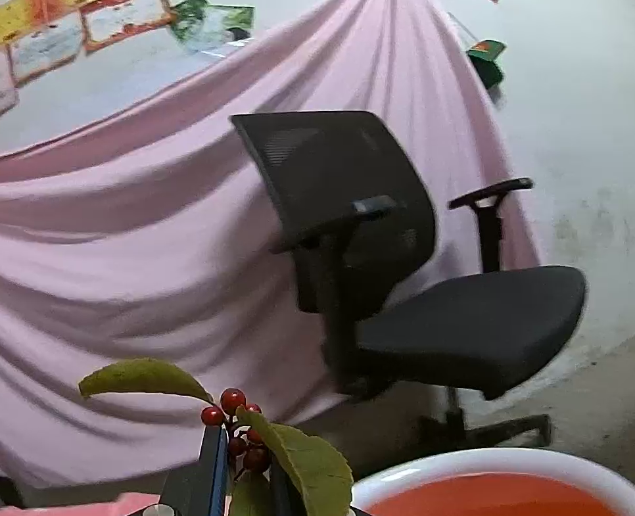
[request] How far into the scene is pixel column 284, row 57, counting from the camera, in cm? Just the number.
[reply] 104.9
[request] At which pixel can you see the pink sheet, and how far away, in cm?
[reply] column 114, row 262, 91.9 centimetres
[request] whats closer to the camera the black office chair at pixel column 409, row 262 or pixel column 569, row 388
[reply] black office chair at pixel column 409, row 262
